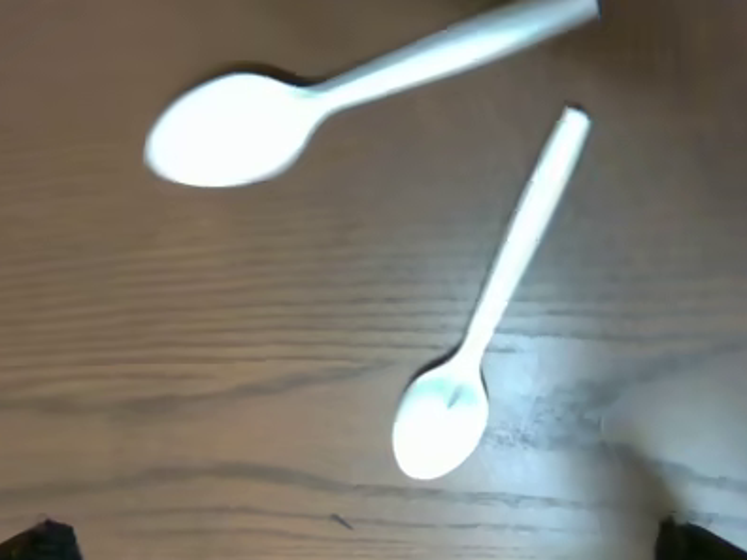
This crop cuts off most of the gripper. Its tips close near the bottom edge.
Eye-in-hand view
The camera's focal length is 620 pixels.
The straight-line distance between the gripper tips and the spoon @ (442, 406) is 17 cm.
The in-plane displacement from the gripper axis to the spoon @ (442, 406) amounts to 4 cm to the right and 7 cm down.
